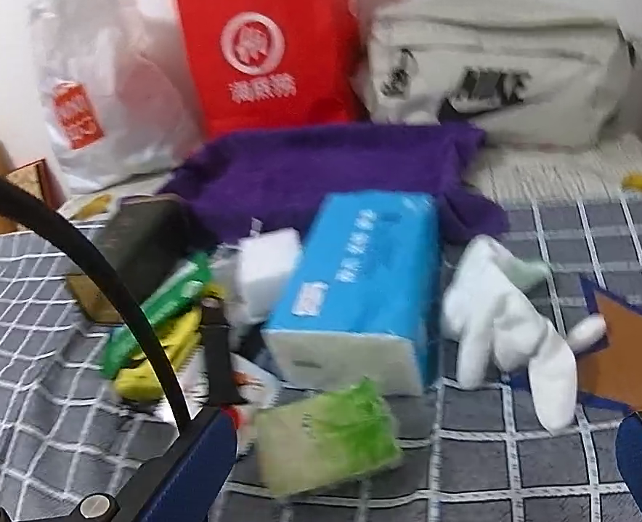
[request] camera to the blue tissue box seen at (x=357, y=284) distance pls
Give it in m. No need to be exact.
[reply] 0.27 metres
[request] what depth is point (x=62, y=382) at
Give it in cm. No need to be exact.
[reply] 34 centimetres
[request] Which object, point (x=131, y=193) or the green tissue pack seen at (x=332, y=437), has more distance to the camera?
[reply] point (x=131, y=193)
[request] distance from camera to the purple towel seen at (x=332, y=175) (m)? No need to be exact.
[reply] 0.52 metres
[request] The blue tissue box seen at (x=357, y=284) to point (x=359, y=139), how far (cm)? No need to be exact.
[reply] 33 centimetres
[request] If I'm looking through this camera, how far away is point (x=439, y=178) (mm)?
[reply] 415 millimetres
